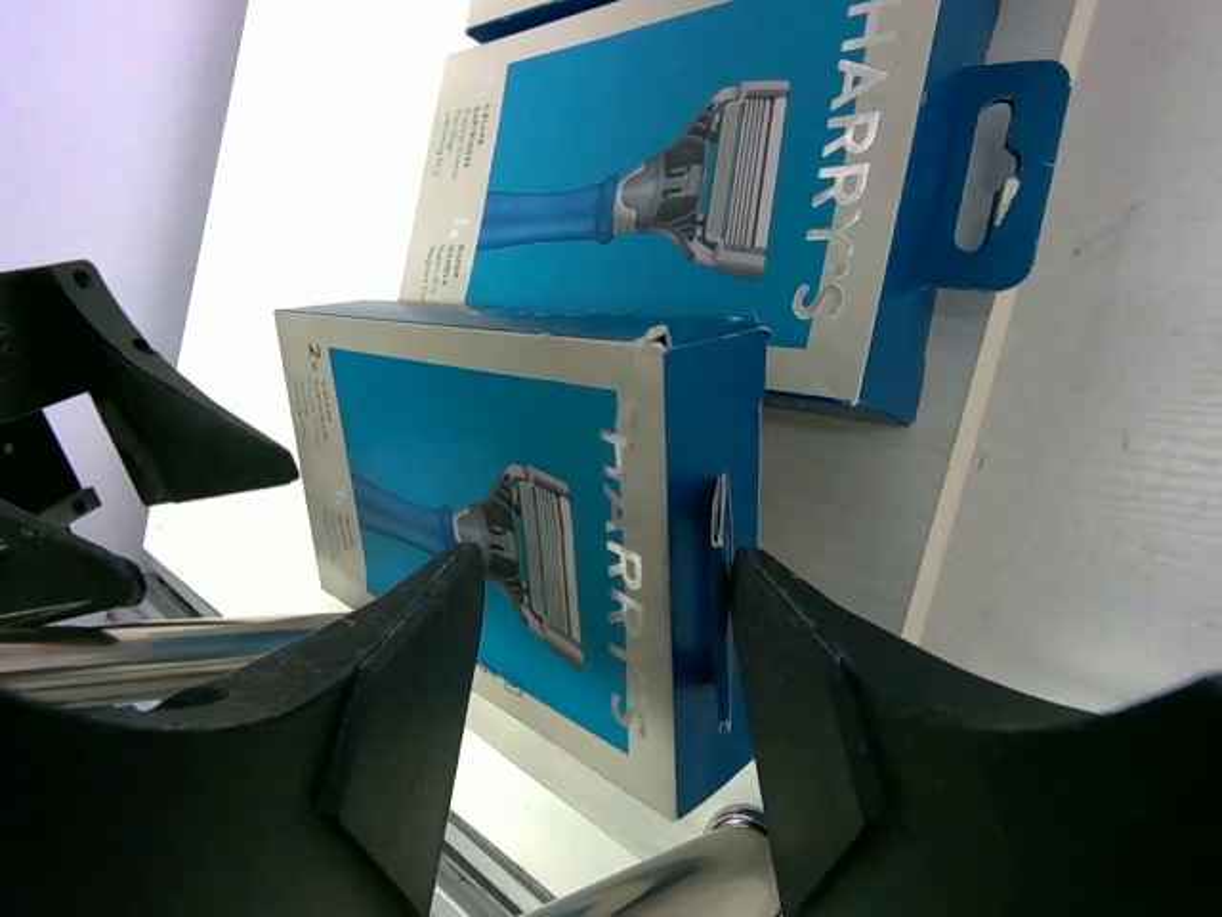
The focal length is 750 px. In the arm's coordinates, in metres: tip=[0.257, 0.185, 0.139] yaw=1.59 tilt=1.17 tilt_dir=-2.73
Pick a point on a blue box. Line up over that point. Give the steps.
Blue box: pixel (583, 447)
Where the gripper would land: (623, 551)
Gap right in the image ~ -0.006 m
Gap up in the image ~ 0.022 m
Image right, in the arm's axes = (cos(yaw), sin(yaw)) = (cos(1.59), sin(1.59)) = (-0.019, 1.000)
Image up, in the arm's axes = (-sin(yaw), cos(yaw)) = (-1.000, -0.019)
Move = gap right * image right + gap up * image up = -0.006 * (-0.019, 1.000) + 0.022 * (-1.000, -0.019) = (-0.022, -0.006) m
Target = tip + move = (0.257, 0.185) + (-0.022, -0.006) = (0.235, 0.179) m
Distance to move = sqrt((-0.022)**2 + (-0.006)**2) = 0.023 m
Already lined up (within 0.02 m)? 0.023 >= 0.02, so no
